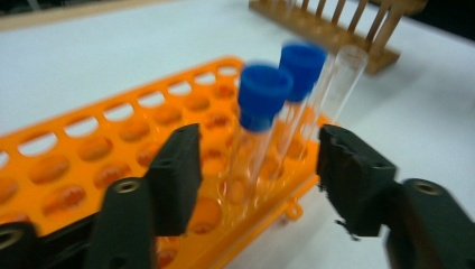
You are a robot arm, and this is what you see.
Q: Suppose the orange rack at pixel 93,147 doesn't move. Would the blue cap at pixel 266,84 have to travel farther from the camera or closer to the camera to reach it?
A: farther
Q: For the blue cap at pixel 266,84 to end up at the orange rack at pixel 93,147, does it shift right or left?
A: left
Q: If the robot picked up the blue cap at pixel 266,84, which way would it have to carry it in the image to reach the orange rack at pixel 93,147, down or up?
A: down
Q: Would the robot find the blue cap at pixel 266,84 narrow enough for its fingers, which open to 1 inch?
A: Yes.
